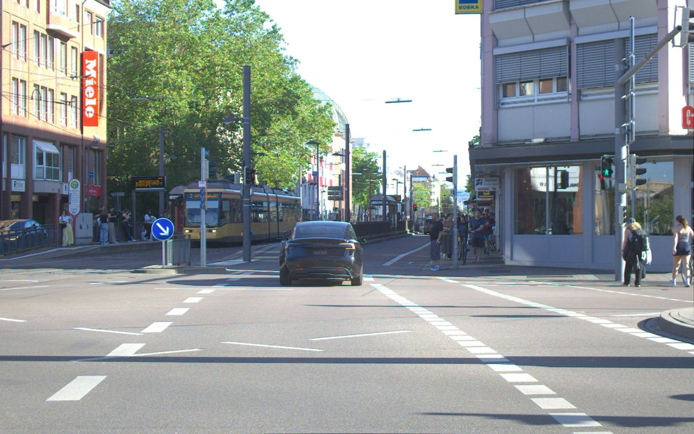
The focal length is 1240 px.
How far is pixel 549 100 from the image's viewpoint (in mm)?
37735

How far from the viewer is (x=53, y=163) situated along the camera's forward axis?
7936 cm

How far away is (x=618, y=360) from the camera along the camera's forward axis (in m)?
12.1

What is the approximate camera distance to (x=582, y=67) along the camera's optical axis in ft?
120

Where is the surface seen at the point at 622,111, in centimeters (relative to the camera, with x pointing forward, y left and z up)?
(3552, -797, 289)

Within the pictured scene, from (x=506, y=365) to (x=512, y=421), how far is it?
10.6ft

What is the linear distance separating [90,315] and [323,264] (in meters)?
7.72

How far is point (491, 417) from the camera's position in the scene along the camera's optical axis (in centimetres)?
885

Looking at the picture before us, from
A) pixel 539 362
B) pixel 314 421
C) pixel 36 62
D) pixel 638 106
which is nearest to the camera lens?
pixel 314 421

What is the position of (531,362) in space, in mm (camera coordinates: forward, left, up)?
(12159, -1830, -1456)

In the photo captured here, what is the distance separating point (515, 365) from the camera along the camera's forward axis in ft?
38.9

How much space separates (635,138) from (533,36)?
24.4 feet

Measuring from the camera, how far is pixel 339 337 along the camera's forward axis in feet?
49.9

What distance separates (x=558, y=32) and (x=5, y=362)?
27349 mm

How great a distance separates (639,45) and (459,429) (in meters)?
28.3

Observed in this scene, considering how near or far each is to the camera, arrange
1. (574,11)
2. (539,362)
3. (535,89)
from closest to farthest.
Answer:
(539,362) → (574,11) → (535,89)

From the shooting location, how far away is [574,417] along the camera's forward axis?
29.0ft

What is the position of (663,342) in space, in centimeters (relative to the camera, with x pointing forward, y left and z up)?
(1398, -360, -146)

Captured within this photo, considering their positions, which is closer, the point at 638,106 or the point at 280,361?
the point at 280,361

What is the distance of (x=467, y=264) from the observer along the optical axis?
3791 centimetres

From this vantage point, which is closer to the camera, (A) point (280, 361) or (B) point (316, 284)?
(A) point (280, 361)

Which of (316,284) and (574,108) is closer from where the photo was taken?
(316,284)

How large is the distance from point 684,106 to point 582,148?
3.37 meters
